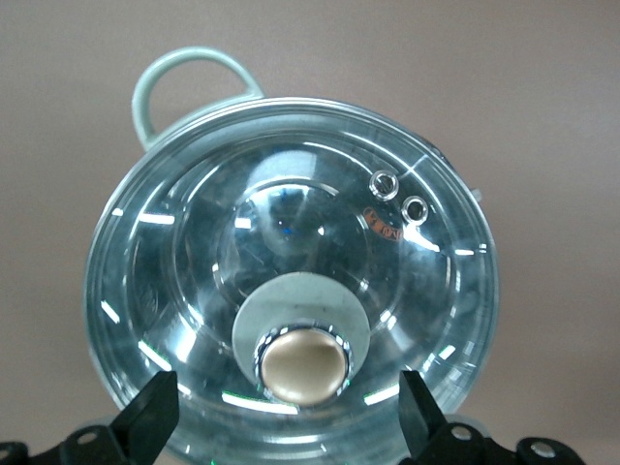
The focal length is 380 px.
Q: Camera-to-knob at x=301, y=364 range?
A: ~6.6 inches
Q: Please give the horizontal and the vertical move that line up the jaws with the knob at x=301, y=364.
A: right 0.2 inches / up 0.2 inches
